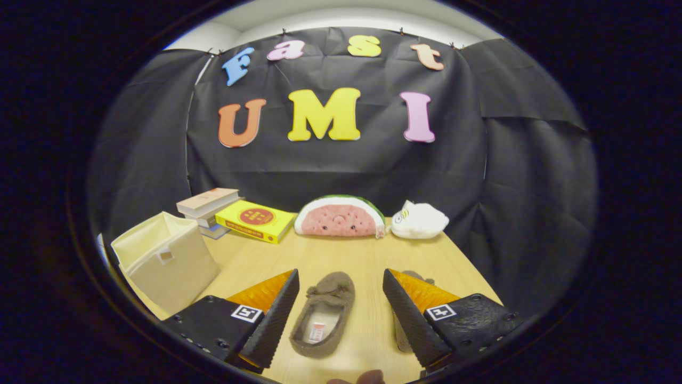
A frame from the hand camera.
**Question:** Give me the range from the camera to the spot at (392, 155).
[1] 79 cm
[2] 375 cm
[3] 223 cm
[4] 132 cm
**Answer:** [1] 79 cm

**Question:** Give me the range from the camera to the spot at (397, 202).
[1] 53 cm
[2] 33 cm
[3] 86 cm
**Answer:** [3] 86 cm

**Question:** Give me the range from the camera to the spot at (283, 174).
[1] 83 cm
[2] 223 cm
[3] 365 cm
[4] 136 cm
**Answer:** [1] 83 cm

